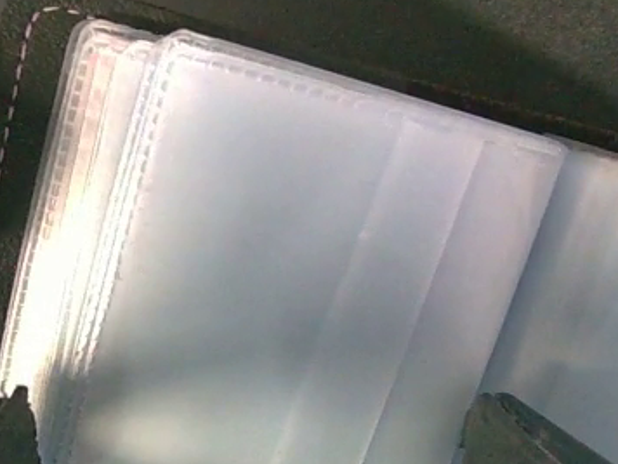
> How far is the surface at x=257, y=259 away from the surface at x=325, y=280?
0.4 in
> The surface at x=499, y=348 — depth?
3.9 in
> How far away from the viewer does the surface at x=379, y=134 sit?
3.5 in
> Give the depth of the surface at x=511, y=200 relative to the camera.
3.6 in
